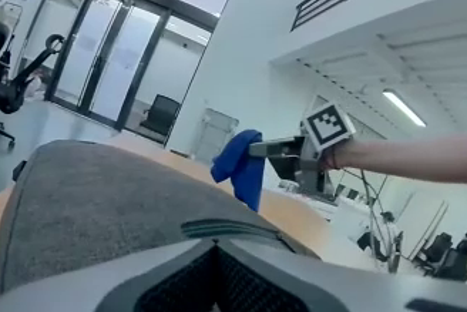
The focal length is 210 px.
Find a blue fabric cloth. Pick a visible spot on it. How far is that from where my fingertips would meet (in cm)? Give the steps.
Where the fingertips would meet: at (227, 231), depth: about 11.0 cm
Blue fabric cloth: at (232, 165), depth: about 42.7 cm
Forward = object depth - fingertip depth = 42.7 - 11.0 = 31.7 cm
Right of the fingertips: about 3.2 cm
Down from the fingertips: about 1.4 cm
Total distance = sqrt(forward^2 + right^2 + down^2) = sqrt(31.7^2 + 3.2^2 + 1.4^2) = 31.9 cm
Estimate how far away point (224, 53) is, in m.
3.739
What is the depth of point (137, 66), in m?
3.840
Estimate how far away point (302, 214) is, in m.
0.870
